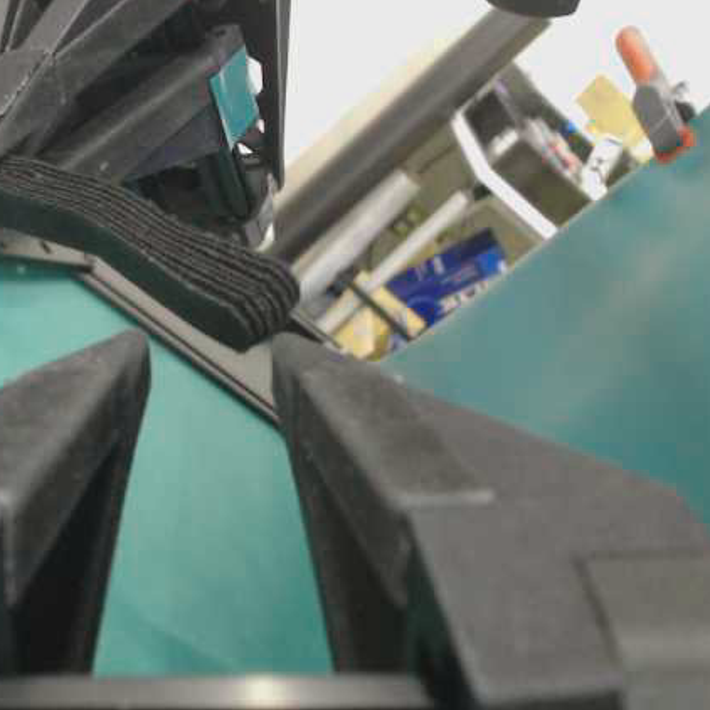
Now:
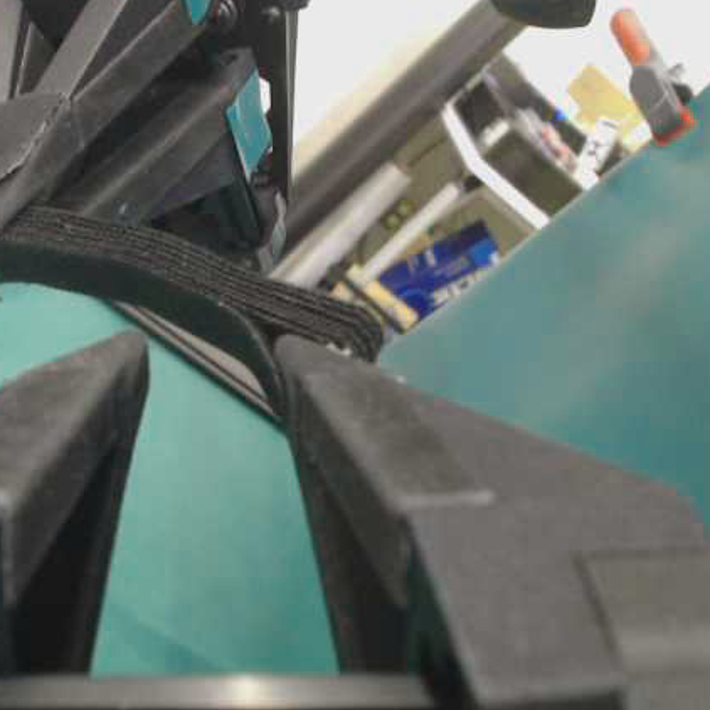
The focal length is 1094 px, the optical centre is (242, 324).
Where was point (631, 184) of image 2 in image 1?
[634, 199]
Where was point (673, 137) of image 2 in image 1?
[674, 155]
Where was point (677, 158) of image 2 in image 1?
[678, 176]
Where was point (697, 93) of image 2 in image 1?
[699, 112]
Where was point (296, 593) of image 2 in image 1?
[299, 594]
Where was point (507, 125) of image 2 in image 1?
[516, 134]
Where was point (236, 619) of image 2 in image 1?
[240, 619]
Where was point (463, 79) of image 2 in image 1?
[474, 88]
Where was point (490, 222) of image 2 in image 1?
[498, 231]
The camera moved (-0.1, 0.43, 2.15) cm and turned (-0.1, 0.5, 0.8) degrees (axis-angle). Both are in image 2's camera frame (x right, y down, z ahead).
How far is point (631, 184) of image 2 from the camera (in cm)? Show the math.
In image 1: (634, 199)
Lens distortion: small
Corrected for the turn = (634, 199) rotated by (0.1, -0.5, -0.8) degrees = (622, 192)
Disparity in x = 622 - 631 = -9 px, too small to triangulate
Depth by eye ~ 81.5 cm
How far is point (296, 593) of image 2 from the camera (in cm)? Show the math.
In image 1: (299, 594)
Lens distortion: small
Corrected for the turn = (299, 594) rotated by (0.1, -0.5, -0.8) degrees = (293, 591)
Disparity in x = 293 - 296 = -3 px, too small to triangulate
Depth by eye ~ 66.3 cm
